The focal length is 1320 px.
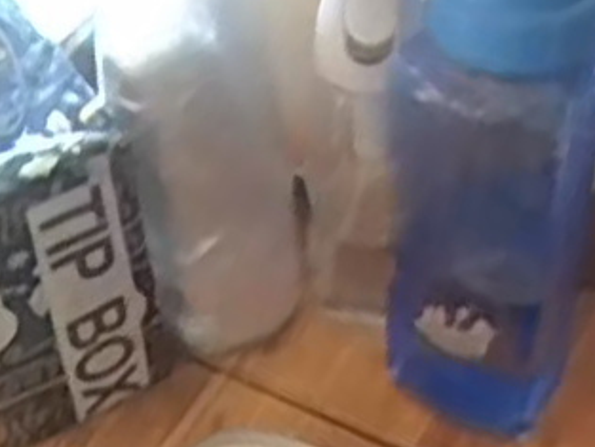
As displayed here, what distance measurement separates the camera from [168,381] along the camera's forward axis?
70.7 cm

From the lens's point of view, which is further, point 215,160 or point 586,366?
point 586,366

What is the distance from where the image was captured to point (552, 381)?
0.689 meters

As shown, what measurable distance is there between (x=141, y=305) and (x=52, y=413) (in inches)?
2.95

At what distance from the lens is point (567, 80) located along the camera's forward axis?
0.527m

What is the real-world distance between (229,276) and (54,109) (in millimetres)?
141

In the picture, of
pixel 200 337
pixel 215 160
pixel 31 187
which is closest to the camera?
pixel 31 187

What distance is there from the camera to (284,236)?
0.700 metres

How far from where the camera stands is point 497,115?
0.538 metres

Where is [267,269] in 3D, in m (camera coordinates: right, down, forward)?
(-0.016, 0.024, 0.697)

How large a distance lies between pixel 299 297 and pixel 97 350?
0.118 meters

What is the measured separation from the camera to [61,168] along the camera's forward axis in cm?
57.5

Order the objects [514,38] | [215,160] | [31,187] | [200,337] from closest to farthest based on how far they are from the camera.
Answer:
[514,38]
[31,187]
[215,160]
[200,337]

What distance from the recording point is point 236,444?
62.3cm

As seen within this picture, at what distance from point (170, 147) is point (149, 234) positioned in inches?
2.32

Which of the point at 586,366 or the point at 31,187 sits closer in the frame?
the point at 31,187

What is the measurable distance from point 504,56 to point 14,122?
225mm

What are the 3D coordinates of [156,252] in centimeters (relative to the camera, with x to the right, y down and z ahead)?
(-7.1, 1.4, 66.3)

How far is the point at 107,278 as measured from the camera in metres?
0.629

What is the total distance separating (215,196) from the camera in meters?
0.657

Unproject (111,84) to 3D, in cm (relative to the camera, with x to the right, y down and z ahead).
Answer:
(-8.4, -6.3, 59.0)

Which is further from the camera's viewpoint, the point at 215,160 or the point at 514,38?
the point at 215,160

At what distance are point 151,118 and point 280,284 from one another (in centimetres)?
14.5
